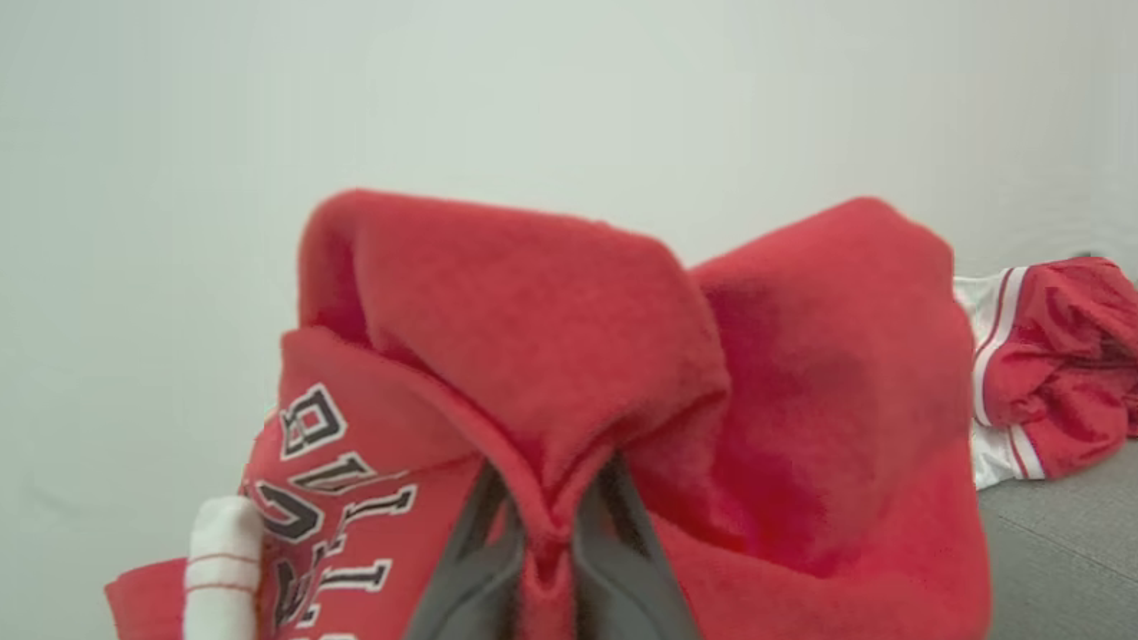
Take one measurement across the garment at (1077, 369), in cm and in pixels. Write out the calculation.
Actual size ~ 14.5 cm
Opposite edges: (1063, 261), (1090, 465)
Size in pixels = sqrt((1090 - 1063)**2 + (465 - 261)**2) = 206 px
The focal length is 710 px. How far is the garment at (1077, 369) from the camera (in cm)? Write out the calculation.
Depth = focal length * actual size / size in pixels = 710 * 14.5 / 206 = 50.0 cm
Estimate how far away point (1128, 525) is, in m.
0.440
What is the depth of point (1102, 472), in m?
0.478
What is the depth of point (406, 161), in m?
0.549
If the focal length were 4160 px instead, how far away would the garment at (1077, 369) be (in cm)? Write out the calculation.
Depth = focal length * actual size / size in pixels = 4160 * 14.5 / 206 = 292.8 cm
